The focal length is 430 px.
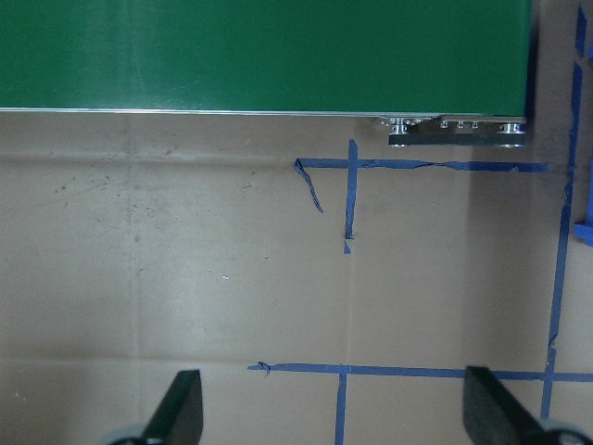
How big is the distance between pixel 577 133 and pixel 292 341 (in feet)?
1.29

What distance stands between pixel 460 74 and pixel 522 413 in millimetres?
350

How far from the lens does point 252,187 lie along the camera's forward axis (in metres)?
0.49

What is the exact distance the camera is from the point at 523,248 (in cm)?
48.3

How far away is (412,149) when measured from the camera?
0.47 meters

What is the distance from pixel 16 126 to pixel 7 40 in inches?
4.34

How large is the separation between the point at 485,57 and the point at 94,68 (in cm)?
36.5

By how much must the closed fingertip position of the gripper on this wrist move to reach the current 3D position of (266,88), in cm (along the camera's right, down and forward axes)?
(-4.2, -18.3, 24.3)

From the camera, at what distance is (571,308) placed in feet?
1.60

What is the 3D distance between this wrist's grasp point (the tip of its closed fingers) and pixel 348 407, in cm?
39.0

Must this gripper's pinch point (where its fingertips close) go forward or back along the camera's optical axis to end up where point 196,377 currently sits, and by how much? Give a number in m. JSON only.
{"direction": "back", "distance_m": 0.018}

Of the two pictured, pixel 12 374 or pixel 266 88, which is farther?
pixel 12 374

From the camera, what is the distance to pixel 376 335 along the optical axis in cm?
50.1

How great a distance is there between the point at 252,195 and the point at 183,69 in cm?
15.1

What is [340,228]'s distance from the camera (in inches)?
19.22

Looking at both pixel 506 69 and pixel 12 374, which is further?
pixel 12 374

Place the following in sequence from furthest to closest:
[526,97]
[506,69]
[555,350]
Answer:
[555,350] → [526,97] → [506,69]

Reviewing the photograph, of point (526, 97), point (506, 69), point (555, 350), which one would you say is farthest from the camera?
point (555, 350)

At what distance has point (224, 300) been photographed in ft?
1.65

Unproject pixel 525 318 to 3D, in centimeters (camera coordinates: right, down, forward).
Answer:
(26.0, 11.0, 49.2)

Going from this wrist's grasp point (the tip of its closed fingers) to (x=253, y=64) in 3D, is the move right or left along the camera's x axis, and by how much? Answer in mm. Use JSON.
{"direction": "left", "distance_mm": 54}

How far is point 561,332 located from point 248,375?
14.40 inches

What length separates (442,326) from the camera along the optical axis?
1.630 ft

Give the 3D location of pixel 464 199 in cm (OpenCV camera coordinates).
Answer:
(18.5, -2.5, 47.9)

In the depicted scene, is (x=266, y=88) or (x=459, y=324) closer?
(x=266, y=88)

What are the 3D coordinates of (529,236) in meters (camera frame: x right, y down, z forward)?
(0.258, 0.016, 0.482)

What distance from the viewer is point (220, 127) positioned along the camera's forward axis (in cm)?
48.0
